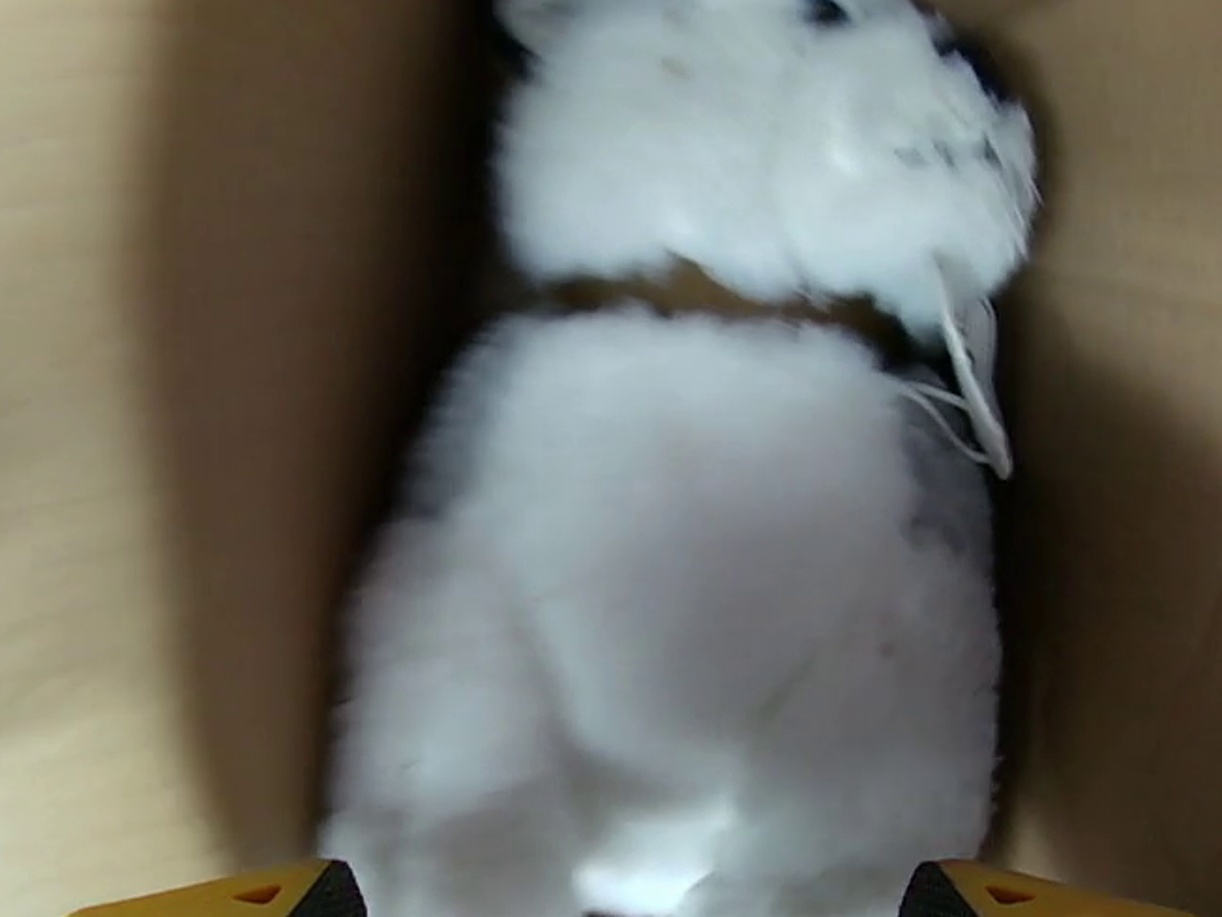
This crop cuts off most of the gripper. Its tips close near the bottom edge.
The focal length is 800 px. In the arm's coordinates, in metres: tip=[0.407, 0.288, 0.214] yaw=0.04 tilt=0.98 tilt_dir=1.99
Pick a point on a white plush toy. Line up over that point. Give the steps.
White plush toy: pixel (677, 647)
Spot straight below the gripper: (715, 893)
Gap right in the image ≈ 0.002 m
Gap up in the image ≈ 0.036 m
Image right, in the arm's axes = (cos(yaw), sin(yaw)) = (cos(0.04), sin(0.04)) = (0.999, 0.040)
Image up, in the arm's axes = (-sin(yaw), cos(yaw)) = (-0.040, 0.999)
Move = gap right * image right + gap up * image up = 0.002 * (0.999, 0.040) + 0.036 * (-0.040, 0.999) = (0.001, 0.036) m
Target = tip + move = (0.407, 0.288) + (0.001, 0.036) = (0.408, 0.324) m
Length of the move = sqrt(0.001^2 + 0.036^2) = 0.036 m
Lined up already (within 0.02 m)? 0.036 >= 0.02, so no
